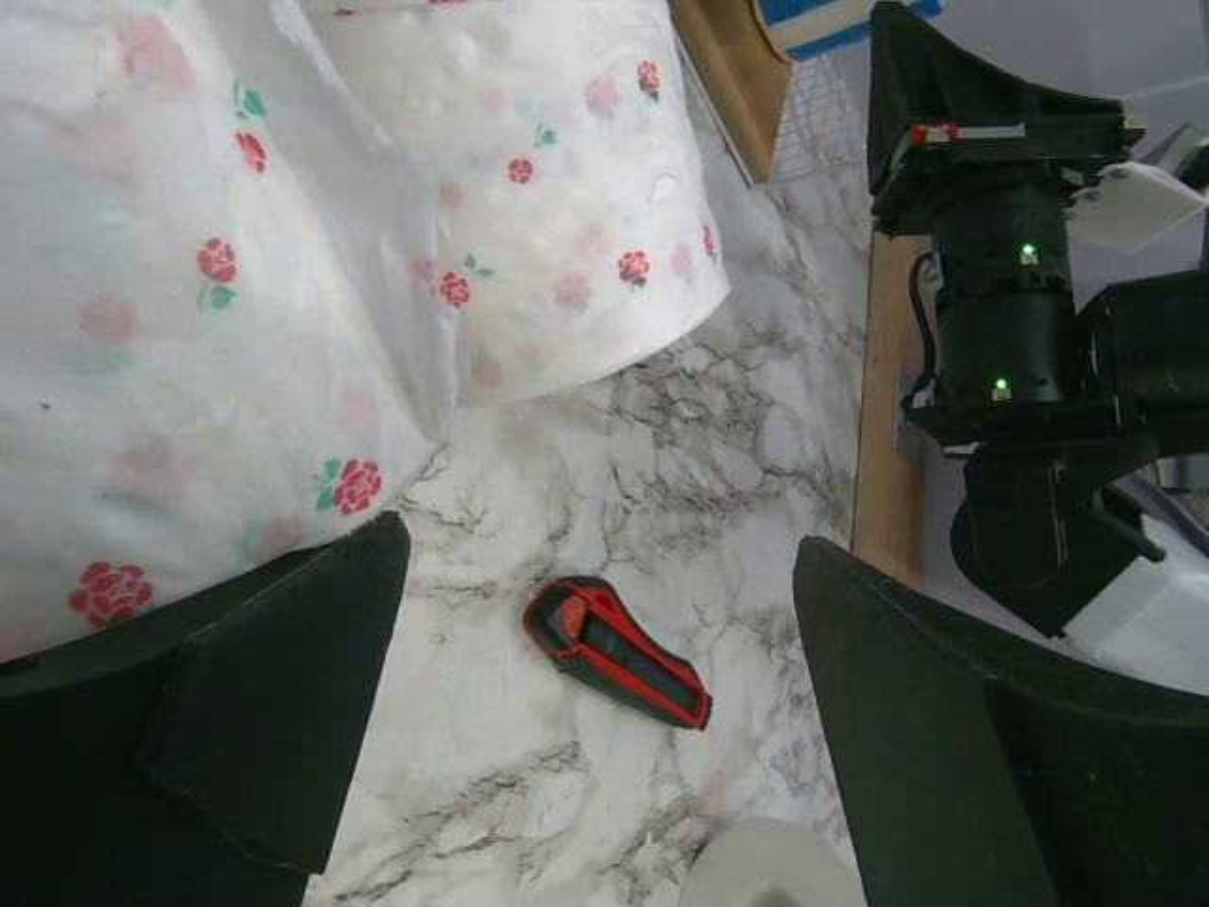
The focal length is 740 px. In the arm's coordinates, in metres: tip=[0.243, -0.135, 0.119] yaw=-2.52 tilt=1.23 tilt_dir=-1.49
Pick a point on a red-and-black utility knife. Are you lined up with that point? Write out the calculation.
Red-and-black utility knife: at (577, 618)
Going straight down, the gripper lands at: (268, 541)
Error right in the image ≈ 0.126 m
Error up in the image ≈ -0.036 m
Image right, in the arm's axes = (cos(yaw), sin(yaw)) = (cos(-2.52), sin(-2.52)) = (-0.813, -0.582)
Image up, in the arm's axes = (-sin(yaw), cos(yaw)) = (0.582, -0.813)
Move = error right · image right + error up · image up = 0.126 · (-0.813, -0.582) + (-0.036) · (0.582, -0.813) = (-0.123, -0.044) m
Goal = tip + move = (0.243, -0.135) + (-0.123, -0.044) = (0.120, -0.179) m
Length of the move = √((-0.123)² + (-0.044)²) = 0.131 m
Lined up (within 0.02 m)? 0.131 ≥ 0.02, so no
